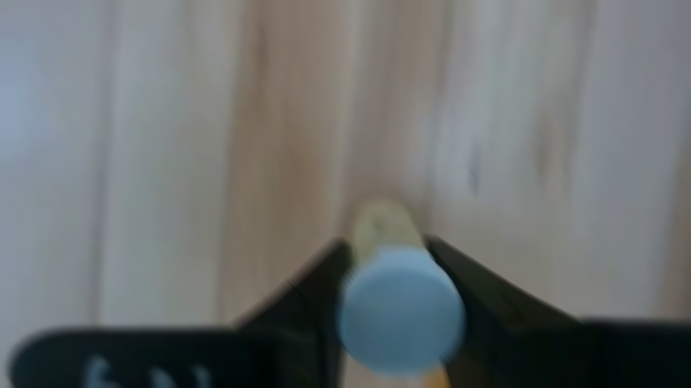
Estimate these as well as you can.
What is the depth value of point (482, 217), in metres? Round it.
0.14 metres.
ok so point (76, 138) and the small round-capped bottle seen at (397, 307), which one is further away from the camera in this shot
Point (76, 138).
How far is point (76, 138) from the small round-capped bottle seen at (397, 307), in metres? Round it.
0.13 metres.
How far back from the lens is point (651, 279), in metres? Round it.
0.14 metres.
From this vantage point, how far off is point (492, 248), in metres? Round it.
0.14 metres.
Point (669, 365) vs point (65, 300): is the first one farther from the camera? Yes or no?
No.
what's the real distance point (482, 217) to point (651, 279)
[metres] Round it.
0.08 metres.
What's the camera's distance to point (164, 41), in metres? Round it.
0.13 metres.
